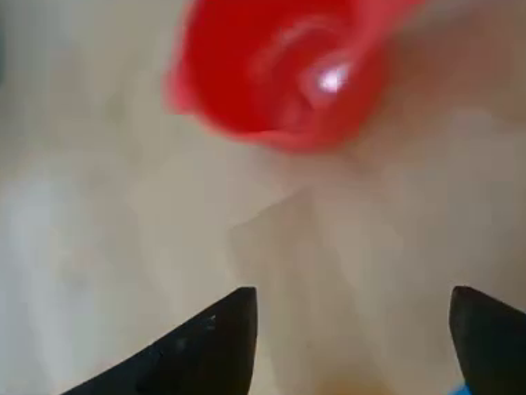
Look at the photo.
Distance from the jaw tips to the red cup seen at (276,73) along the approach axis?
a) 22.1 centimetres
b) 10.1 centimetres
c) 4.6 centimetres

b)

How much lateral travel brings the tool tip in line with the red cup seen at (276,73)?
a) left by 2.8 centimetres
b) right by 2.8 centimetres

a)

